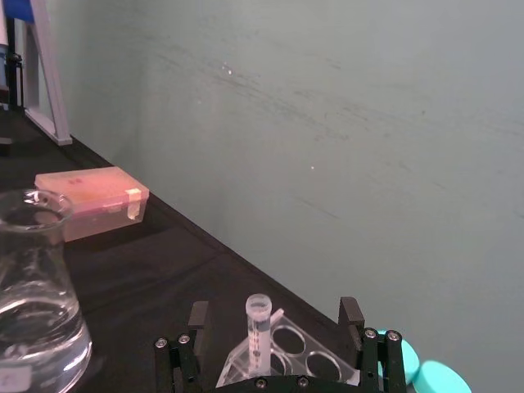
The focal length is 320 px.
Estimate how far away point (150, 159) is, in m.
1.096
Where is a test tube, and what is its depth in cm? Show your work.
Pixel: (259, 303)
Endpoints: (248, 335), (270, 335)
Size in pixels = 270 - 248 = 22 px
Real size ≈ 1.6 cm
Depth = focal length * real size / size in pixels = 320 * 1.6 / 22 = 23.3 cm
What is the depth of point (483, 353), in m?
0.644
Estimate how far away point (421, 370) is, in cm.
21.7
